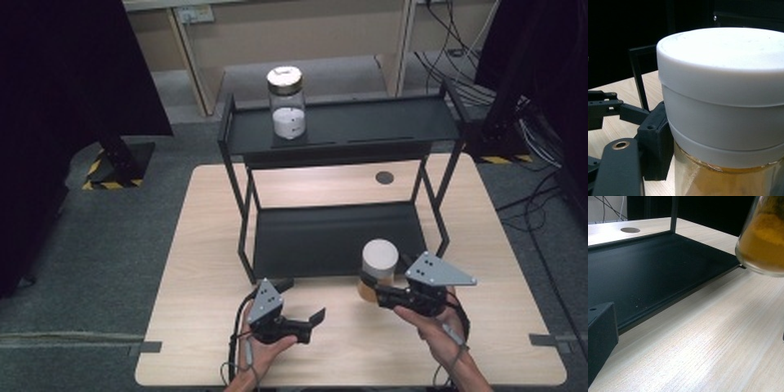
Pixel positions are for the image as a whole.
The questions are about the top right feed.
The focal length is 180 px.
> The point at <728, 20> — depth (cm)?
I'd say 32.6 cm.
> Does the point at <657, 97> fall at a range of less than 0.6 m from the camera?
Yes
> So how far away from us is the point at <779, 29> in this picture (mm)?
255 mm from the camera.
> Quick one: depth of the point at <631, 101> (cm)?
Looks like 42.0 cm.
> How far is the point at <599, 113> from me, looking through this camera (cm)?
I'd estimate 22.9 cm.
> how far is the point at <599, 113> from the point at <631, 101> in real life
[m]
I'd say 0.192 m.
